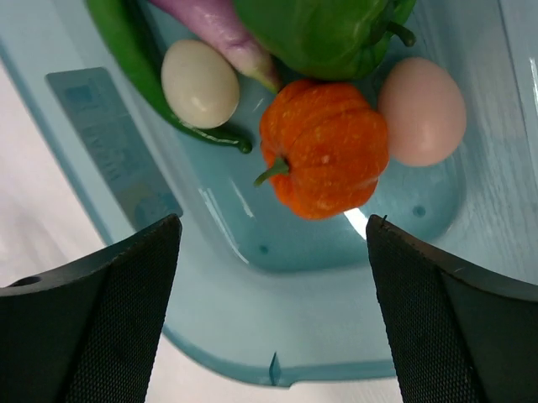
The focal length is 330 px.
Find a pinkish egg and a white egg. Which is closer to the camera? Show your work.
Pinkish egg: at (420, 108), depth ≈ 17.9 cm
White egg: at (199, 82), depth ≈ 21.3 cm
Depths: 17.9 < 21.3
Closer to the camera: pinkish egg
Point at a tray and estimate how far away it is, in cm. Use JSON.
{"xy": [251, 337], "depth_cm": 33.3}
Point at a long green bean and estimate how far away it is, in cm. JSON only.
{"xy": [143, 67], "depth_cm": 23.6}
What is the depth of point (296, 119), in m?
0.18
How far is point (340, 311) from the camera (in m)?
0.29
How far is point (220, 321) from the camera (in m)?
0.34
